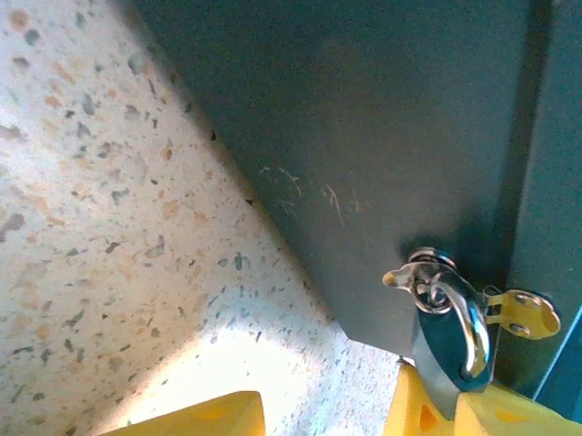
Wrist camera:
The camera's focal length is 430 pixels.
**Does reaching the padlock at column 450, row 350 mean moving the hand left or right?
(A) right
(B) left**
A

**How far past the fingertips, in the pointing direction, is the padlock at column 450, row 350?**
0.7 cm.

